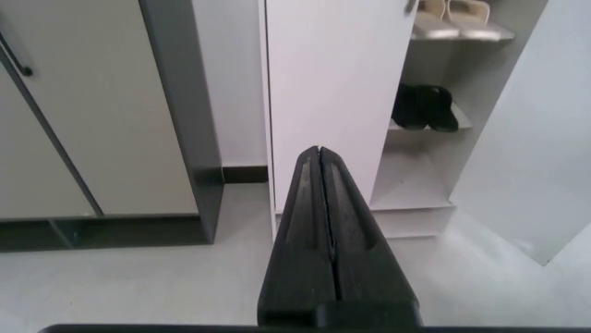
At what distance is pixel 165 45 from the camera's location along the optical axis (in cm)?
51.4

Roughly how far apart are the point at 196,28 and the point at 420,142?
2.303 feet

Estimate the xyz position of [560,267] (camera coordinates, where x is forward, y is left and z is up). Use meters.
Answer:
(0.797, -0.702, -0.255)

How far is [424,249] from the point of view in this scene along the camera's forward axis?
0.838 m

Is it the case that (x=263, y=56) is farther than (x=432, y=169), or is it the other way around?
(x=432, y=169)

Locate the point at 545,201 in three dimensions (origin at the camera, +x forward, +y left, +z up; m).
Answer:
(0.579, -0.482, -0.058)

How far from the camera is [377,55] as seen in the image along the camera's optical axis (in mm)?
513

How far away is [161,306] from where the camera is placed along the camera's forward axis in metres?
0.725

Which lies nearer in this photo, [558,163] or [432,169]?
[558,163]

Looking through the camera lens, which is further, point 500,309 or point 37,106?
point 500,309

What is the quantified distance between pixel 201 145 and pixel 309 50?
369mm

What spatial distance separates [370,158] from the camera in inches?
26.10

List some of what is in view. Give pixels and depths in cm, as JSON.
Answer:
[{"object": "pale floor", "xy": [138, 277], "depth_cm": 77.6}]

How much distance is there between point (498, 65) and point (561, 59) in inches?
4.65

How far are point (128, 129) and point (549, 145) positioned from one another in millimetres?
772

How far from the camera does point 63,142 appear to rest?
0.595 metres

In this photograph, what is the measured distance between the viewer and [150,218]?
0.778 m

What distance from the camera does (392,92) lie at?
1.842 feet
